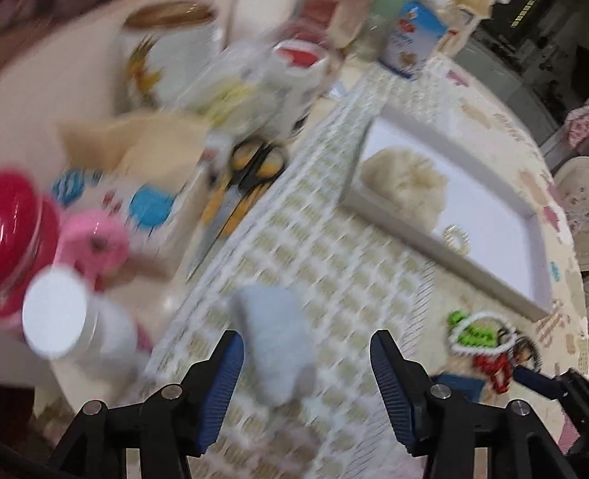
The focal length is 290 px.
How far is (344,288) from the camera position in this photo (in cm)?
24.3

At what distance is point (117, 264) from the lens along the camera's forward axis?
0.17 meters

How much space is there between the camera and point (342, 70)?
457 mm

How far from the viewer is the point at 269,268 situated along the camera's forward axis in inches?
9.19

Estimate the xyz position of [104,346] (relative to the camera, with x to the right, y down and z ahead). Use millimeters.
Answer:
(-97, 51, 113)

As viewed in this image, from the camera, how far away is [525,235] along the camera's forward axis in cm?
37.4

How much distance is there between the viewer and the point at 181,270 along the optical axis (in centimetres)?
21.8

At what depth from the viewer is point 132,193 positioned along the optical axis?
184 millimetres

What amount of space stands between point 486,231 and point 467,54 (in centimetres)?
321.0

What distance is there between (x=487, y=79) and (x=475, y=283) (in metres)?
3.40

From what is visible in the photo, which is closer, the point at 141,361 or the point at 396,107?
the point at 141,361

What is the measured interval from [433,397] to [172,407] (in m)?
0.07

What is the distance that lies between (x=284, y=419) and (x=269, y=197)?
0.19 metres

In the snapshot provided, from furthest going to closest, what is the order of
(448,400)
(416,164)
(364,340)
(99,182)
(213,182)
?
(416,164) → (213,182) → (364,340) → (99,182) → (448,400)

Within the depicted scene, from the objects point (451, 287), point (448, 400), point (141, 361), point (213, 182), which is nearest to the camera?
point (448, 400)

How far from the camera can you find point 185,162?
18.9 centimetres

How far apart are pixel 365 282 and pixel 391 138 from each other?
0.23m

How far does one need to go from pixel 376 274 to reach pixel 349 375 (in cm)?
9.7

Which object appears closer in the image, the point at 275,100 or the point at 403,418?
the point at 403,418

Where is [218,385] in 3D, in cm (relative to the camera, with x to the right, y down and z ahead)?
(-2.5, 4.7, 8.2)

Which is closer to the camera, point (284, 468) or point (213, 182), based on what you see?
point (284, 468)

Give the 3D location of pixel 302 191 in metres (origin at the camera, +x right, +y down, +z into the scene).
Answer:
(0.007, -0.047, 0.277)

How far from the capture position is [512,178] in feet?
1.50
